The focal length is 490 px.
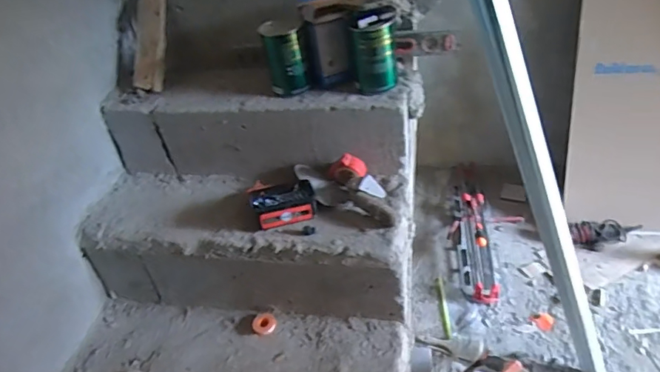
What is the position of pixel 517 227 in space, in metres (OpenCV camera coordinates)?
(0.813, 0.178, 2.107)

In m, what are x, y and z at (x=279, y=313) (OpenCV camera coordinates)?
(-0.124, 0.311, 1.190)

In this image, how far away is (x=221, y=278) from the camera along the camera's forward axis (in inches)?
46.78

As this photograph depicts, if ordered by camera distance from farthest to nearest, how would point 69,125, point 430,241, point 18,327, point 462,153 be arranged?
point 462,153, point 430,241, point 69,125, point 18,327

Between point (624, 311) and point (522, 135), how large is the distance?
94.9 cm

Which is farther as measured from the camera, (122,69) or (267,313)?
(122,69)

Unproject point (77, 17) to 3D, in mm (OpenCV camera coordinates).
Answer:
(-597, -398, 1149)

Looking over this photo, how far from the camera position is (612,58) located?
6.226ft

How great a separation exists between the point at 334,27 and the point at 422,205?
1.340 meters

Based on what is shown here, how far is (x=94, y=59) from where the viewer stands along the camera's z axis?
47.86 inches

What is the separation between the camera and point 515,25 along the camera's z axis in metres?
1.072

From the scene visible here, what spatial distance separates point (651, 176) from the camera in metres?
2.029

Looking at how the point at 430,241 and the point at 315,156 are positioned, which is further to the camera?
the point at 430,241

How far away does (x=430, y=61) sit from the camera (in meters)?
2.219

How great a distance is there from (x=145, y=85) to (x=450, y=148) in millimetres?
1626

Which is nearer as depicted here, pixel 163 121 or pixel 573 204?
pixel 163 121

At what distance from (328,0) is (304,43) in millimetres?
114

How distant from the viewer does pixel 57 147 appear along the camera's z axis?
3.604 feet

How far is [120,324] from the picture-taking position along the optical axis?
1.259 metres

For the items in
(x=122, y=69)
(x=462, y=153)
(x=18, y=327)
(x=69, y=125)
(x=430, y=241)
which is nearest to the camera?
(x=18, y=327)

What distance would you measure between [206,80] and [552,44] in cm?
140.9

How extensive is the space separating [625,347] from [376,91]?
1.231m

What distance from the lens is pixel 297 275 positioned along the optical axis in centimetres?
109.9
